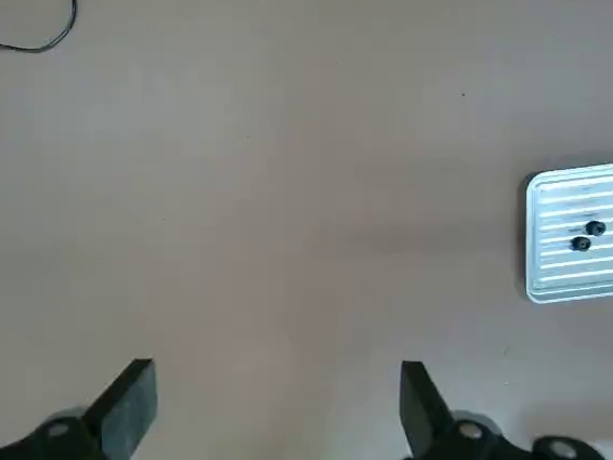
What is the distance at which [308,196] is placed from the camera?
0.598 metres

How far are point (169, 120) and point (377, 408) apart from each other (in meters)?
0.541

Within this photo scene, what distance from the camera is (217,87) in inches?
22.14

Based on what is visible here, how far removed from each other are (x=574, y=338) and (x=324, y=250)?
0.422m

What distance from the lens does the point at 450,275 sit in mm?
630

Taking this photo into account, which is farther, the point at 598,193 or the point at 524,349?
the point at 524,349

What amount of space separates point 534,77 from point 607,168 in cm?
16.8

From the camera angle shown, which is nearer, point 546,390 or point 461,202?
point 461,202

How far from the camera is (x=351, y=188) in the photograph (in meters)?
0.598

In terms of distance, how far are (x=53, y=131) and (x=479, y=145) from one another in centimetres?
58.9

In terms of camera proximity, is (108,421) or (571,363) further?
(571,363)

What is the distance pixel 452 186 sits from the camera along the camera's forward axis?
602 millimetres

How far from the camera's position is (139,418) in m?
0.126

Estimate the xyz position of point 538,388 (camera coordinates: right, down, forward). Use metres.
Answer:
(0.375, 0.256, 0.676)

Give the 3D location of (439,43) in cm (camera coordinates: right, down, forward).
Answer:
(17.7, -24.9, 55.9)

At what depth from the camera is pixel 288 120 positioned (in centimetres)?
57.5

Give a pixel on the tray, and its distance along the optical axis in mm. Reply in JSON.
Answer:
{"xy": [561, 274], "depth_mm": 631}

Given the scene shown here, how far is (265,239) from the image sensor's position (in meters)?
0.609
